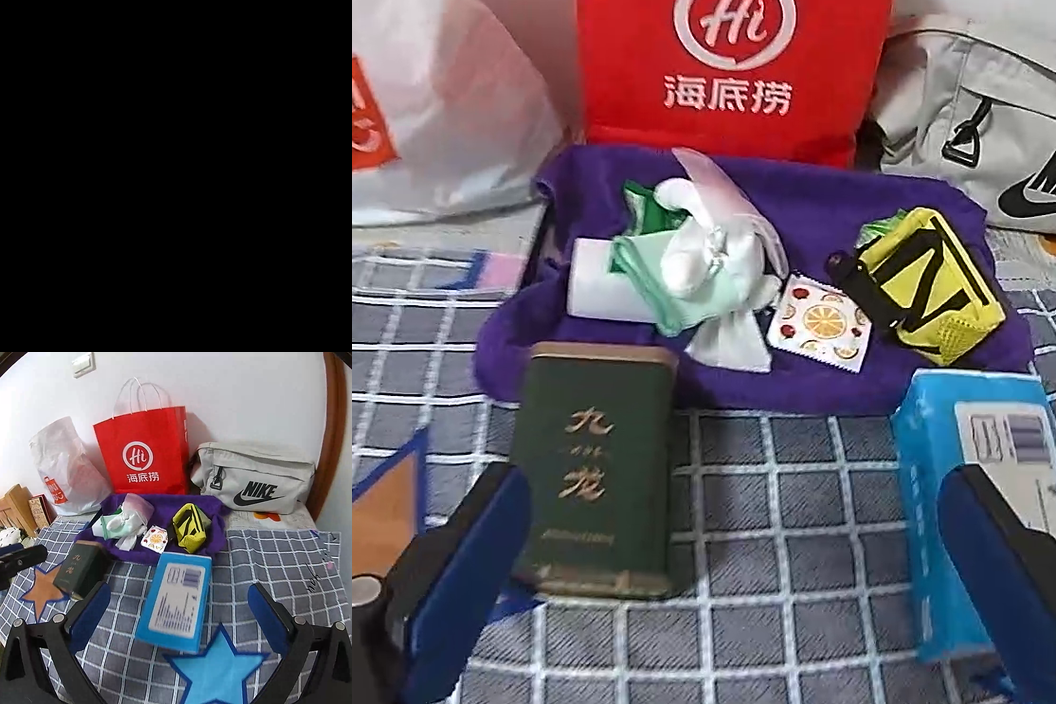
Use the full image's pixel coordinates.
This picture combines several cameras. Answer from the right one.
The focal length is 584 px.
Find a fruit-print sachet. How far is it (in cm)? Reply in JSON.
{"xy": [825, 320], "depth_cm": 38.7}
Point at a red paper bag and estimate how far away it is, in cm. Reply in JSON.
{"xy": [736, 7], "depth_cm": 36.6}
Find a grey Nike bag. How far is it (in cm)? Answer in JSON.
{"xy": [1039, 131], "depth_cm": 43.2}
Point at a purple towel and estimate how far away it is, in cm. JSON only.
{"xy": [821, 216], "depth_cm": 47.2}
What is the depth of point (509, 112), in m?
0.386
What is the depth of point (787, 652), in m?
0.261
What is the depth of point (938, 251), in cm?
38.3
